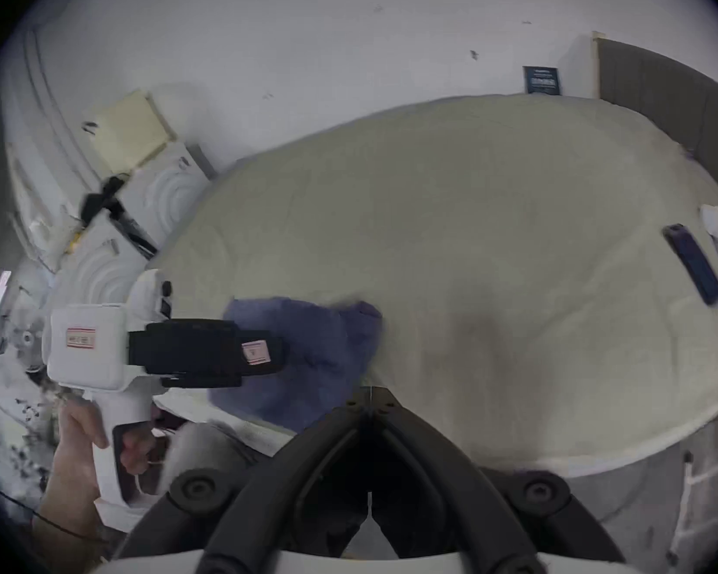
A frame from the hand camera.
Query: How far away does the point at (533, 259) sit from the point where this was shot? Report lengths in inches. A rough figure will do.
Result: 10
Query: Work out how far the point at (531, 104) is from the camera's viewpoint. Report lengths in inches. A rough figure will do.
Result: 22
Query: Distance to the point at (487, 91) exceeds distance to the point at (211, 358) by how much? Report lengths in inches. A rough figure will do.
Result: 24
